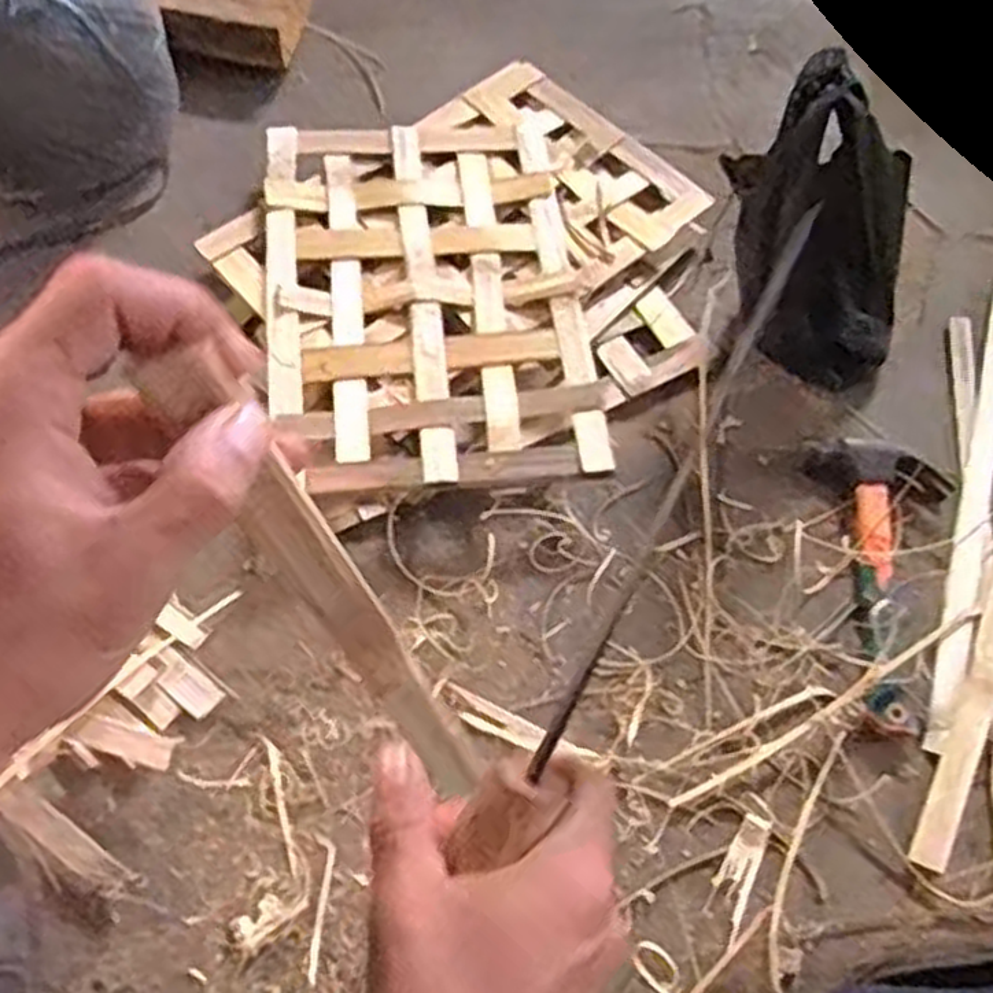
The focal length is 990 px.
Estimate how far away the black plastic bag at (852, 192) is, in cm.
69.3
